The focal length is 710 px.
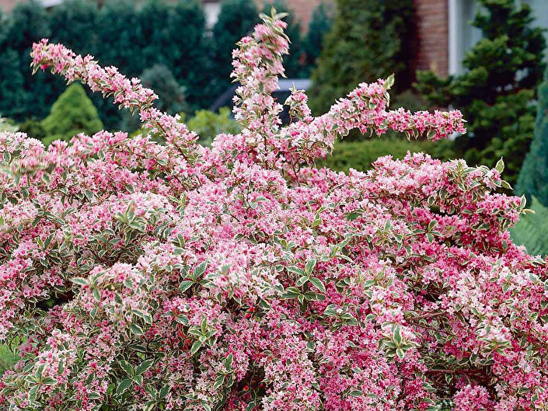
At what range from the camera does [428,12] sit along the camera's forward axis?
882 cm

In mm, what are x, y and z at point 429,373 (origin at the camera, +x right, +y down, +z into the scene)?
(560, 605, 2579)

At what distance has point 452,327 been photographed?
243cm

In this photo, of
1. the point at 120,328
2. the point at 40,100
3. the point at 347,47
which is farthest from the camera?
the point at 40,100

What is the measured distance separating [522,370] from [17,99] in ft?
38.9

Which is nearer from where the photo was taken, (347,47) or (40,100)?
(347,47)

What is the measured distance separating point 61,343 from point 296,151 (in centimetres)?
112

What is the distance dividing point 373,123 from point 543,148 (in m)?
2.57

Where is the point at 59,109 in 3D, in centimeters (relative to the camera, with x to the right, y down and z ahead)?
(-280, -125, 931)

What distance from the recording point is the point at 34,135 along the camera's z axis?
8.18m

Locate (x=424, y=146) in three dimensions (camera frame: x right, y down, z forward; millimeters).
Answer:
(1403, -553, 6695)

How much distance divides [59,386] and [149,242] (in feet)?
1.68

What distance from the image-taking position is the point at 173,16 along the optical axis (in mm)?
13857

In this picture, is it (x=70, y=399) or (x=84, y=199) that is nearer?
(x=70, y=399)

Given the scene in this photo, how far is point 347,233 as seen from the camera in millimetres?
2486

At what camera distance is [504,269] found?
2319mm

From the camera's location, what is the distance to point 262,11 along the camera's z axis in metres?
14.9

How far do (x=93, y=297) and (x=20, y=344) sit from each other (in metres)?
1.15

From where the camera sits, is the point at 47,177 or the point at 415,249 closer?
the point at 47,177

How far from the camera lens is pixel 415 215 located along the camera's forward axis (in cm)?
272

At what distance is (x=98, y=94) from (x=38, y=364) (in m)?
11.7

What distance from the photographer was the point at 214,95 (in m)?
14.4

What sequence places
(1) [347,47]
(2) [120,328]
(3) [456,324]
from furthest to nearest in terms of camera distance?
1. (1) [347,47]
2. (3) [456,324]
3. (2) [120,328]
